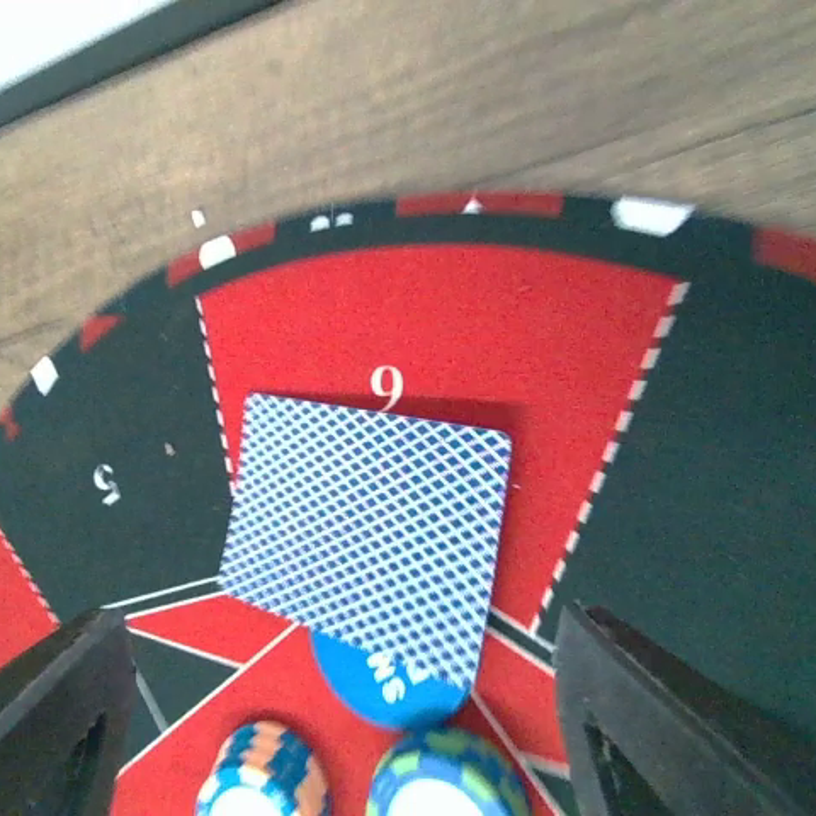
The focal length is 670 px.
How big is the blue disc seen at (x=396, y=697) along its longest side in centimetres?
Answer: 3.8 centimetres
